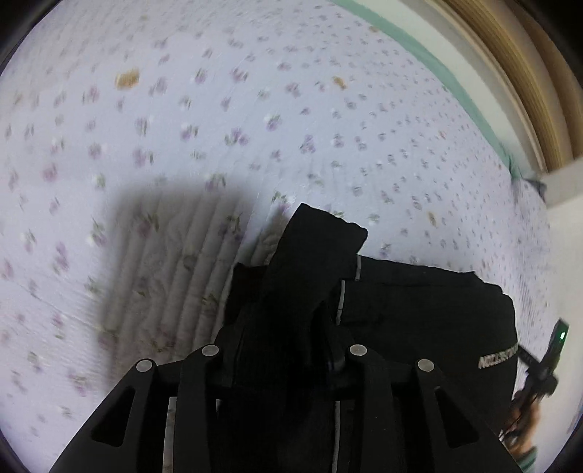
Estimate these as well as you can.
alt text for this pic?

A dark gripper over a bunched black cloth on a pale floral-print cover.

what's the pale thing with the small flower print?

It's a floral bed cover or similar printed fabric.

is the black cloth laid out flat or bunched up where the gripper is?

It's bunched up at the gripper.

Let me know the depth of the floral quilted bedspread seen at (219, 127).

I'd say 150 mm.

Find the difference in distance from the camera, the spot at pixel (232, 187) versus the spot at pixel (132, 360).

48 mm farther.

